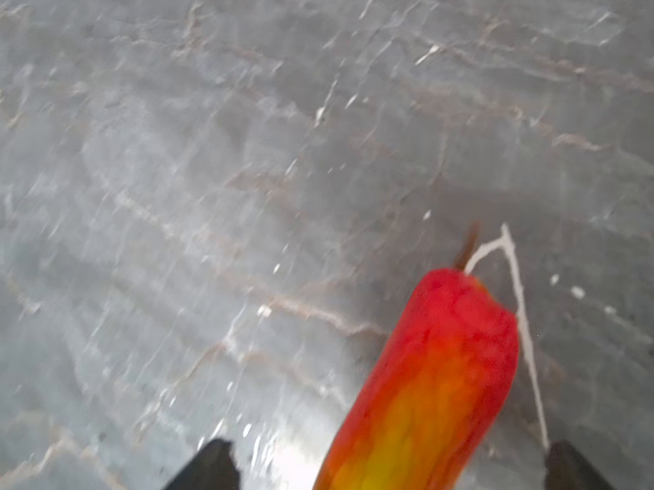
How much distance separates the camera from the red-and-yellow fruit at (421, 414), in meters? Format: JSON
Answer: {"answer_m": 0.099}
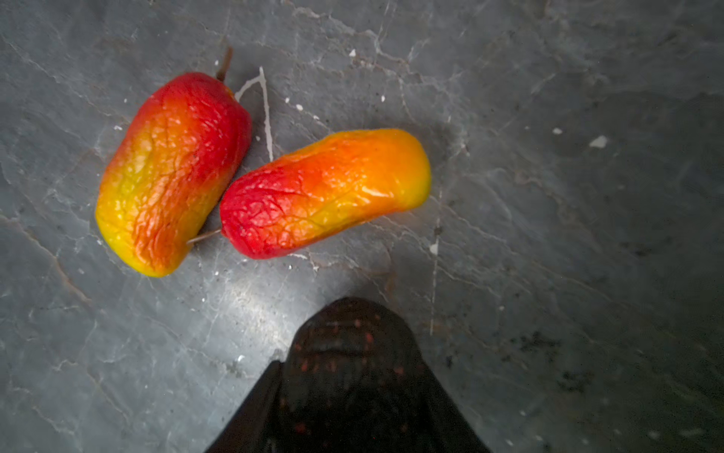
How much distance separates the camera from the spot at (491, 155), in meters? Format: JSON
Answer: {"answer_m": 0.110}
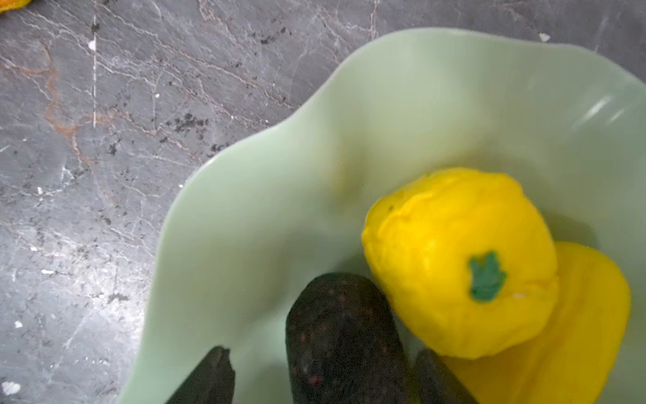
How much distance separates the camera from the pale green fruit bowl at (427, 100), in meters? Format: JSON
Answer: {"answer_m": 0.108}
